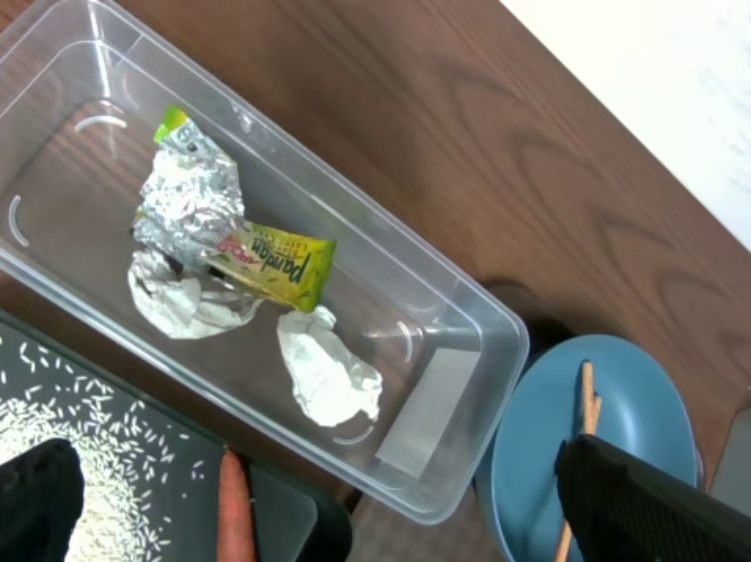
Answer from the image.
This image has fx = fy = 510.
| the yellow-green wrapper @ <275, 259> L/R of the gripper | left |
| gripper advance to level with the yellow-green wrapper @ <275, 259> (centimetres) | 22.5 |
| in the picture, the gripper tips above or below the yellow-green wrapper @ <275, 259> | below |
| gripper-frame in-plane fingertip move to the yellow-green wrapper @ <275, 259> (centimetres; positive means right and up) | -2.5, -5.6 |
